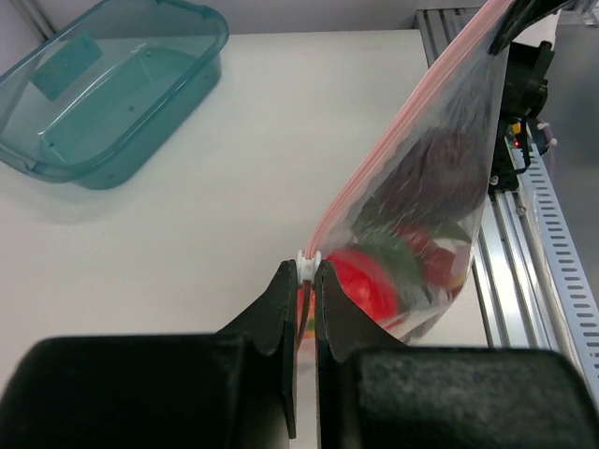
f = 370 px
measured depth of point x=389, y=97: 0.590 meters.
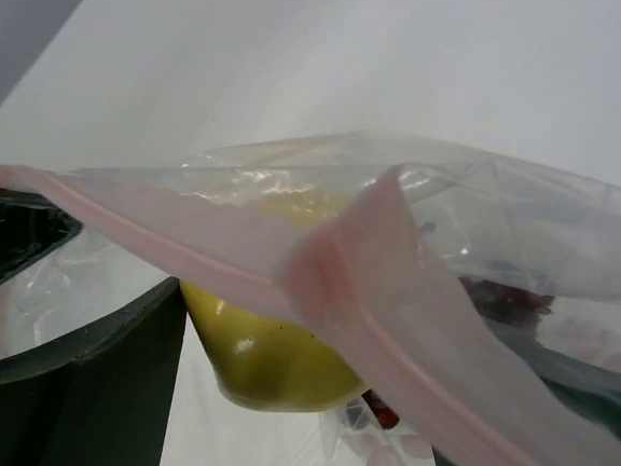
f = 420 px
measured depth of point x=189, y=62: 0.436 meters.
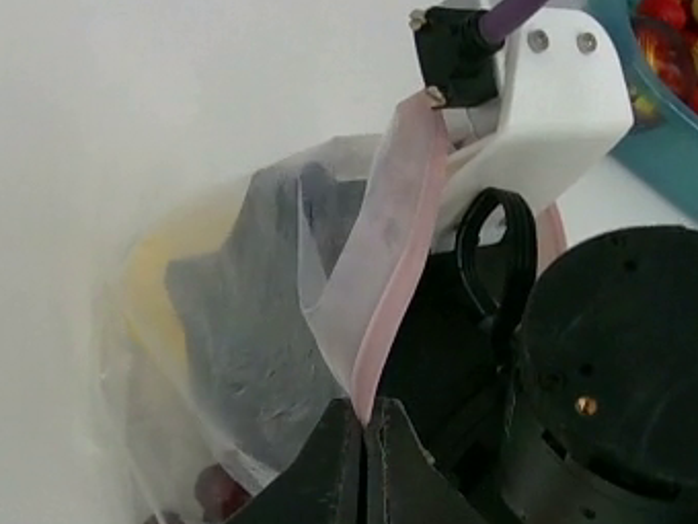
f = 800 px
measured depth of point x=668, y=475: 0.126 meters.
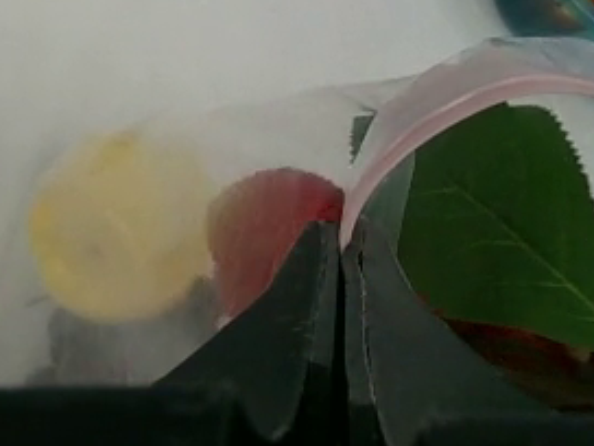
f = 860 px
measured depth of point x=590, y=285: 0.146 meters.
